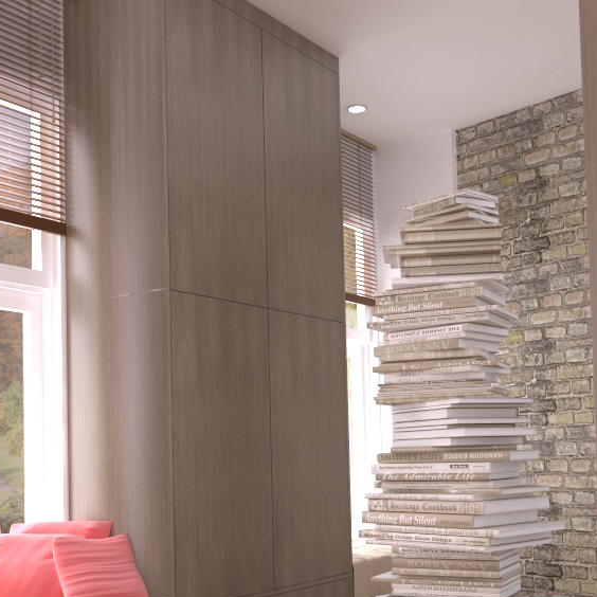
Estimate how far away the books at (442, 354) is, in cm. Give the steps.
Edge pixels: (375, 356), (493, 353)
Actual size ~ 45.3 cm
Size in pixels = sqrt((493 - 375)**2 + (356 - 353)**2) = 118 px
Focal length ~ 940 px
Depth = focal length * actual size / size in pixels = 940 * 45.3 / 118 = 360.9 cm
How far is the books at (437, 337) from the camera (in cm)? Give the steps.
Edge pixels: (389, 338), (505, 337)
Actual size ~ 44.7 cm
Size in pixels = sqrt((505 - 389)**2 + (338 - 337)**2) = 116 px
Depth = focal length * actual size / size in pixels = 940 * 44.7 / 116 = 362.2 cm
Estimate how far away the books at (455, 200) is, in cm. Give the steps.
Edge pixels: (403, 205), (497, 202)
Actual size ~ 36.0 cm
Size in pixels = sqrt((497 - 403)**2 + (205 - 202)**2) = 94 px
Depth = focal length * actual size / size in pixels = 940 * 36.0 / 94 = 360.0 cm
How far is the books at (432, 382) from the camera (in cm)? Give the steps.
Edge pixels: (378, 383), (482, 379)
Actual size ~ 40.1 cm
Size in pixels = sqrt((482 - 378)**2 + (383 - 379)**2) = 104 px
Depth = focal length * actual size / size in pixels = 940 * 40.1 / 104 = 362.4 cm
